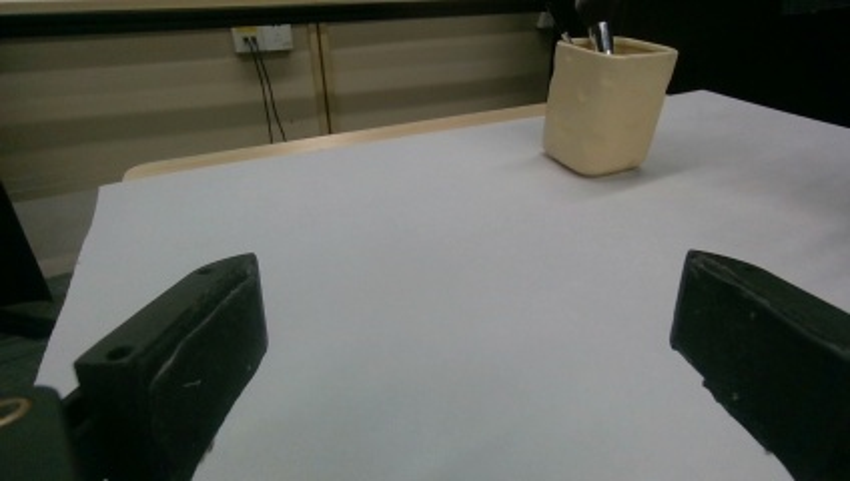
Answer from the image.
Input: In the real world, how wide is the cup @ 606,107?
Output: 9.8 cm
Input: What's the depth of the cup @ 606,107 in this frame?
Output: 36.3 cm
